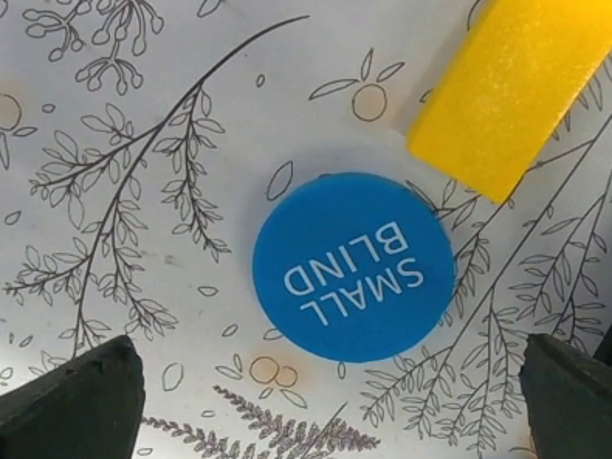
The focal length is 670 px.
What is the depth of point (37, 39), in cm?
15.6
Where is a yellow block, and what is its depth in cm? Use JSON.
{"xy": [560, 10], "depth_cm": 13.1}
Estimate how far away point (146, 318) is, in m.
0.18
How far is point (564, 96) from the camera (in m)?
0.14
